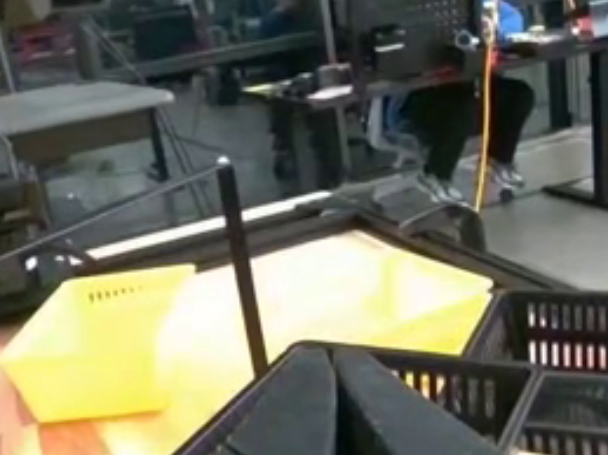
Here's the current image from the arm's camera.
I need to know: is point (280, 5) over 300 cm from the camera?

Yes

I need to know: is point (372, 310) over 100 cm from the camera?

No

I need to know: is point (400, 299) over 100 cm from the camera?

No

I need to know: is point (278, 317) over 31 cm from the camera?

Yes

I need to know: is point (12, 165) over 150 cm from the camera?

No

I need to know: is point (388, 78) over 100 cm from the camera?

Yes

